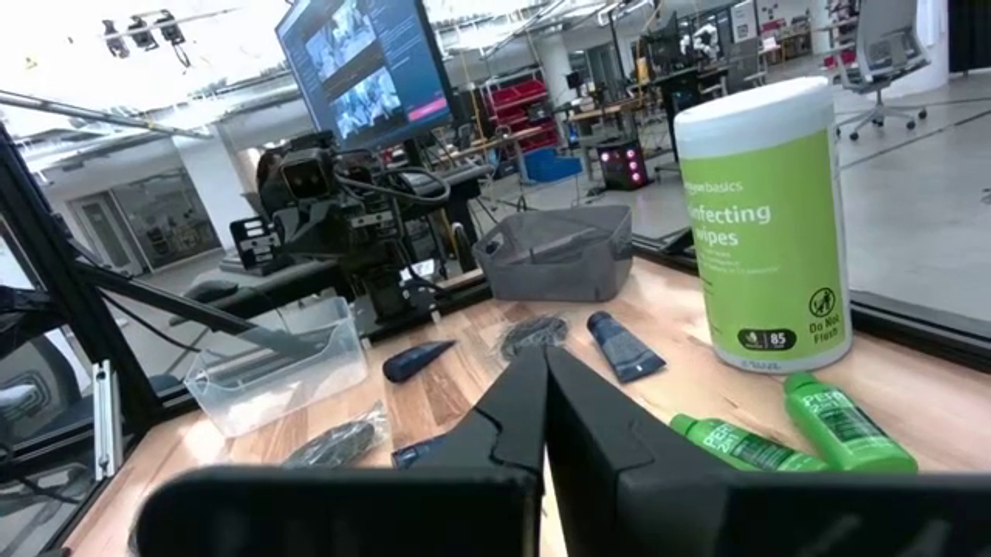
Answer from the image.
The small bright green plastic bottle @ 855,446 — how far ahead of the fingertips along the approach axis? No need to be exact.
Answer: around 141 mm
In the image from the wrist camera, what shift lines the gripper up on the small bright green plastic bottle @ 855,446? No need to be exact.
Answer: right 196 mm, down 136 mm
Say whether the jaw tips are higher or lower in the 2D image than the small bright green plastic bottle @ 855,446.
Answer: higher
